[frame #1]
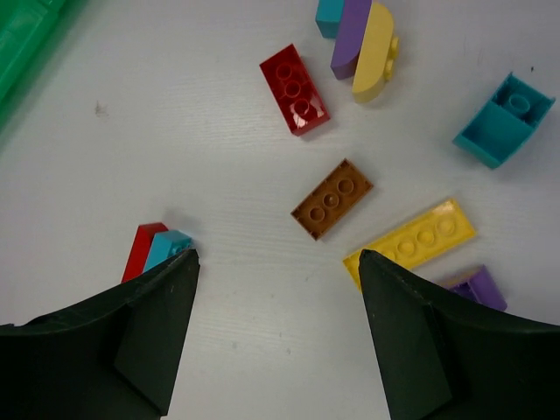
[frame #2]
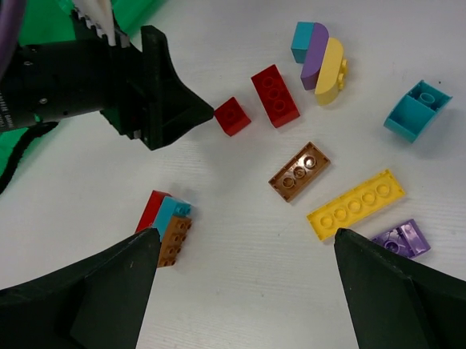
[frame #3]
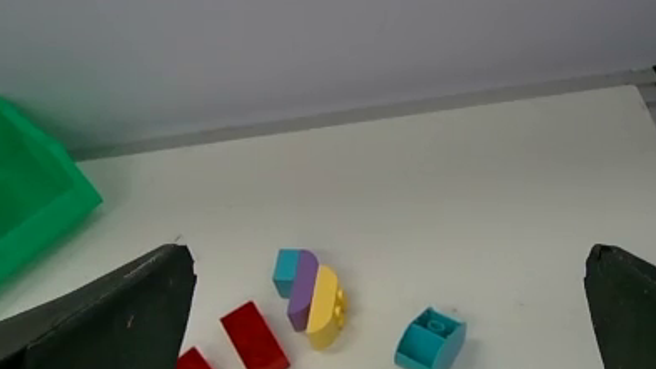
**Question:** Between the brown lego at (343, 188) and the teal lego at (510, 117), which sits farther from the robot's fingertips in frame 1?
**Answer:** the teal lego

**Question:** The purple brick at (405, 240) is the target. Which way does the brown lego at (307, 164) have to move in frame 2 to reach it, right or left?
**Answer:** right

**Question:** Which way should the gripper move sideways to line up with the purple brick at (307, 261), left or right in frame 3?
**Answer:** left

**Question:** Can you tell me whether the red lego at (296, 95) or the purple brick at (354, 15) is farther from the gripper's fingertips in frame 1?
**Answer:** the purple brick

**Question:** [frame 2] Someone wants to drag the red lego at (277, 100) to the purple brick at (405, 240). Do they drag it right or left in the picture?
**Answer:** right

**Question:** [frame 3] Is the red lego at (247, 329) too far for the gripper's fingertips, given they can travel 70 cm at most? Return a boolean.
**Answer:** false

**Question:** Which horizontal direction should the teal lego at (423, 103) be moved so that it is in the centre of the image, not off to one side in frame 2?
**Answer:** left

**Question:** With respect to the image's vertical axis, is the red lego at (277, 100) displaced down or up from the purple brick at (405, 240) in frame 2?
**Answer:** up

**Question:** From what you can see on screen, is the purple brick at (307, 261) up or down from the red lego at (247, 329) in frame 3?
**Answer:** up

